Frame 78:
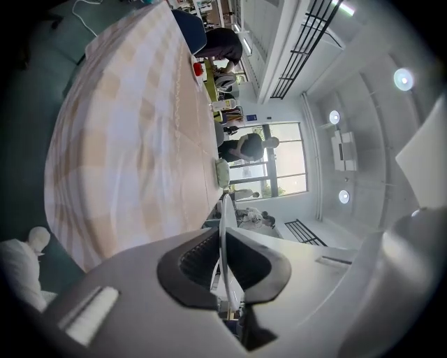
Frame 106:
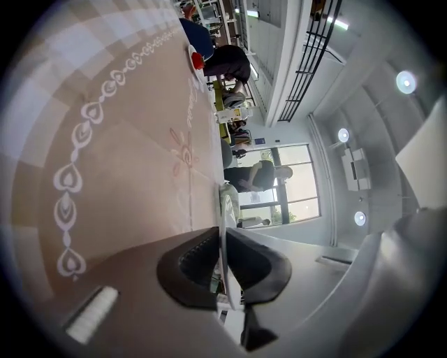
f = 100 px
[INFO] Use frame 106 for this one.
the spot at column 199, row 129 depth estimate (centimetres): 27
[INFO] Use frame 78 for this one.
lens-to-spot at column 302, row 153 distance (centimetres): 426
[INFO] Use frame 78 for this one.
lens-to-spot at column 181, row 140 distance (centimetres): 22
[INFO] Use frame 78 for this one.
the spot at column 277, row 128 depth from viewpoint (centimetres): 433
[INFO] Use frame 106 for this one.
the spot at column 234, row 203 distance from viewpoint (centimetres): 38
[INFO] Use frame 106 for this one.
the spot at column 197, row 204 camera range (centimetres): 21
